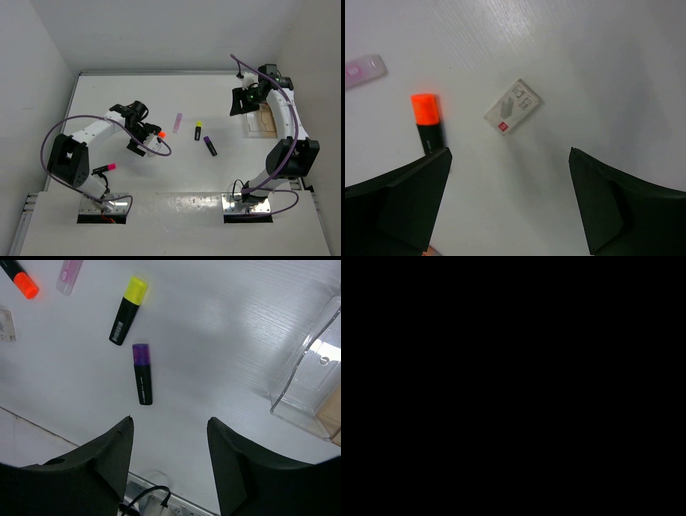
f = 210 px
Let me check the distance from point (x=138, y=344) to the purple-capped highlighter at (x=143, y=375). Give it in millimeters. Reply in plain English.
Around 48 millimeters.
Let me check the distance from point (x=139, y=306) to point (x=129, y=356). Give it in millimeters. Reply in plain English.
Around 83 millimeters.
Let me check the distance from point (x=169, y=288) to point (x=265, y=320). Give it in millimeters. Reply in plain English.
Around 142 millimeters.
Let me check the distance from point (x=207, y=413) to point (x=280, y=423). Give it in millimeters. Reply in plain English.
Around 115 millimeters.
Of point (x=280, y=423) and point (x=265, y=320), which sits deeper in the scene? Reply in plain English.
My answer is point (x=280, y=423).
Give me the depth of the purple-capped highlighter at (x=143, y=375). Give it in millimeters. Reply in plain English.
Roughly 345 millimeters from the viewpoint.
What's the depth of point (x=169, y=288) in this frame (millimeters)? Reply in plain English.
About 301 millimeters.
